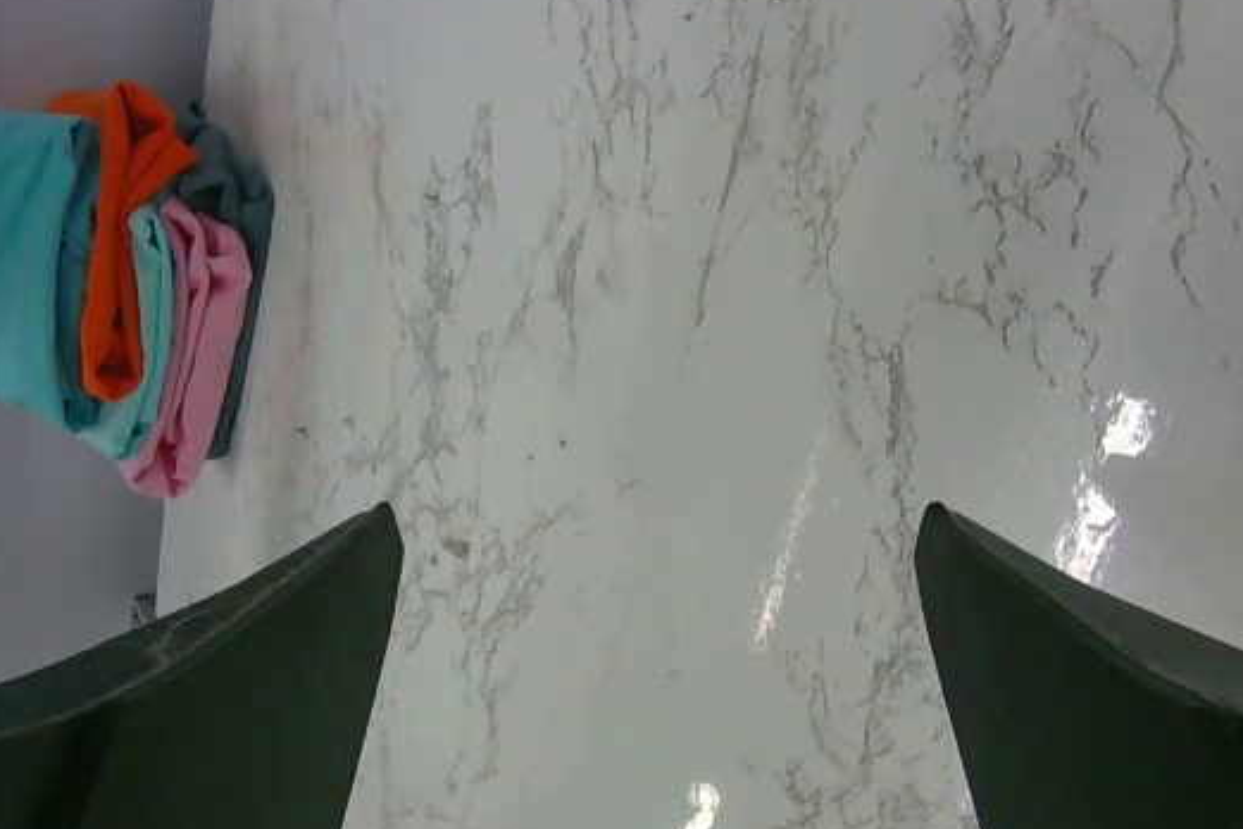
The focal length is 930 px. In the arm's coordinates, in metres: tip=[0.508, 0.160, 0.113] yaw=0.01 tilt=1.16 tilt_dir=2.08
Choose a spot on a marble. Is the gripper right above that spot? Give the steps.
Marble: at (763, 189)
Going straight down, the gripper lands at: (974, 512)
Offset right in the image ≈ -0.062 m
Offset up in the image ≈ 0.091 m
Image right, in the arm's axes = (cos(yaw), sin(yaw)) = (cos(0.01), sin(0.01)) = (1.000, 0.010)
Image up, in the arm's axes = (-sin(yaw), cos(yaw)) = (-0.010, 1.000)
Move = offset right × image right + offset up × image up = -0.062 × (1.000, 0.010) + 0.091 × (-0.010, 1.000) = (-0.063, 0.090) m
New position = tip + move = (0.508, 0.160) + (-0.063, 0.090) = (0.445, 0.250) m
Length of the move = √((-0.063)² + 0.090²) = 0.110 m
Lined up (within 0.02 m)? 0.110 ≥ 0.02, so no
